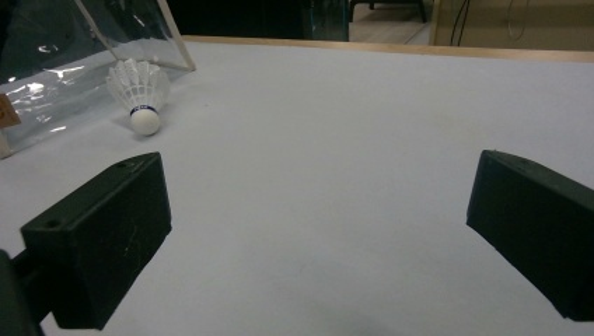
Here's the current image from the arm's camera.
camera-to-shuttlecock at (139, 95) distance: 11.9 inches
nearer to lens (point (279, 179) / point (166, 252)): point (166, 252)
lens-to-point (308, 289) distance: 6.0 inches
point (119, 268) or point (387, 294) in front: point (119, 268)
depth at point (566, 88): 10.6 inches
